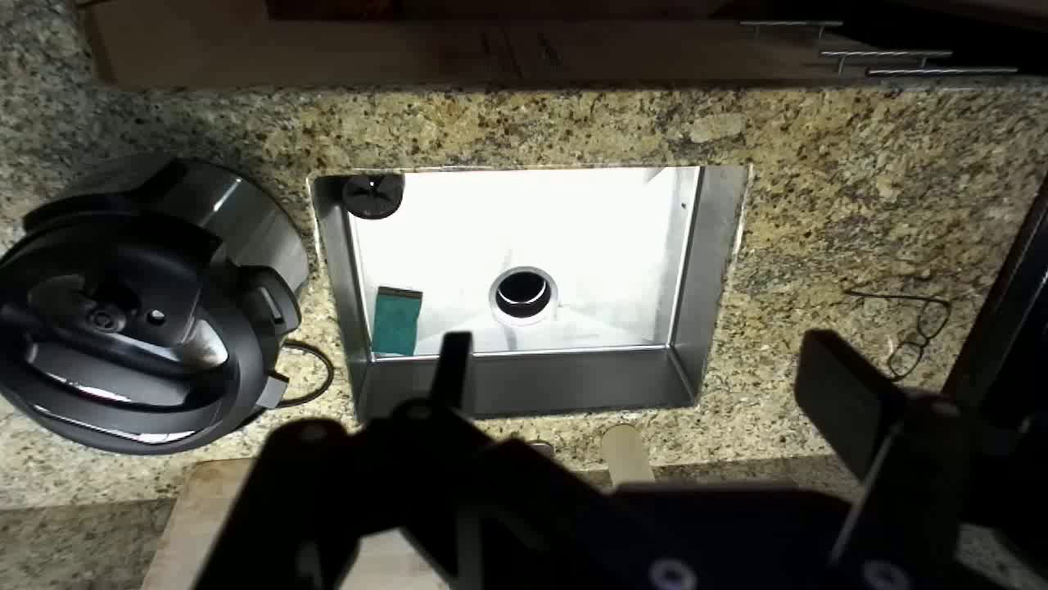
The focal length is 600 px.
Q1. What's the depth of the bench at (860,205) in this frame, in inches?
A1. Maybe 29.7 inches.

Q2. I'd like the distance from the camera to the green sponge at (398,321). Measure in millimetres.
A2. Roughly 919 millimetres from the viewpoint.

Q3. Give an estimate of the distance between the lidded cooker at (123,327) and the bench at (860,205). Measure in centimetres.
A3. Around 79.2 centimetres, point to point.

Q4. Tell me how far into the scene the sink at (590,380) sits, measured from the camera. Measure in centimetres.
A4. About 97.9 centimetres.

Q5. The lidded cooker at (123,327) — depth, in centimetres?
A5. Its depth is about 44.0 centimetres.

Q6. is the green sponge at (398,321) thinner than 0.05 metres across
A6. no

